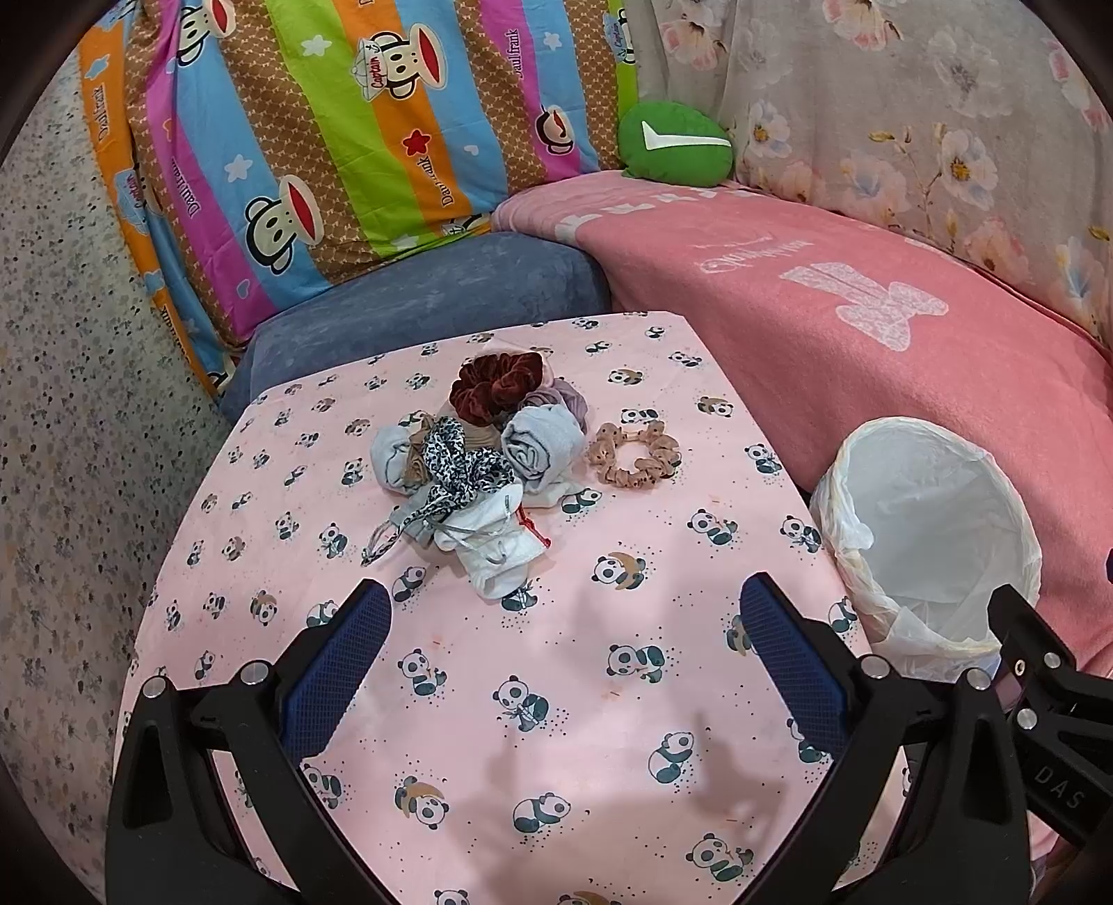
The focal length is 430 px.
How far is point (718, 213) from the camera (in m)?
0.759
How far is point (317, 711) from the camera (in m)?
0.066
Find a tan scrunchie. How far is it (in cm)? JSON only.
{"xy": [662, 460], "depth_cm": 33.3}
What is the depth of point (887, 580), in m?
0.412
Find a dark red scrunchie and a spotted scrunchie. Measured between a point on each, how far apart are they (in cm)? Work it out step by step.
Dark red scrunchie: at (492, 384), depth ≈ 33.7 cm
Spotted scrunchie: at (461, 473), depth ≈ 28.2 cm
Gap across the image ≈ 7.0 cm
Depth gap = 33.7 - 28.2 = 5.5 cm
Total distance = √(gap across the image² + depth gap²) = √(7.0² + 5.5²) = 8.9 cm
